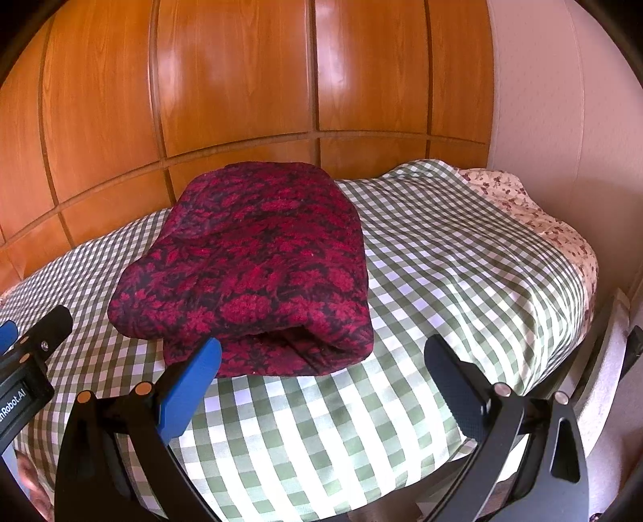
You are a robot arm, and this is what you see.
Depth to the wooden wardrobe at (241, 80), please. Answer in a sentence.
The distance from the camera to the wooden wardrobe at (241, 80) is 0.444 metres.
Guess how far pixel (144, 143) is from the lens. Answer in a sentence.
Seen from the camera, pixel (144, 143) lies at a depth of 0.434 metres.
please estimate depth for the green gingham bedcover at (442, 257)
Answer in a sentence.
Relative to the camera, the green gingham bedcover at (442, 257) sits at a depth of 0.349 metres.
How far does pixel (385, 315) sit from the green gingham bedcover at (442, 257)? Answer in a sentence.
The green gingham bedcover at (442, 257) and pixel (385, 315) are 0.165 metres apart.
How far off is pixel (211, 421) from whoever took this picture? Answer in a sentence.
Relative to the camera, pixel (211, 421) sits at a depth of 0.162 metres.
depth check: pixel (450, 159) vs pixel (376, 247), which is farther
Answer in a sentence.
Of the two, pixel (450, 159) and pixel (376, 247), the farther is pixel (450, 159).
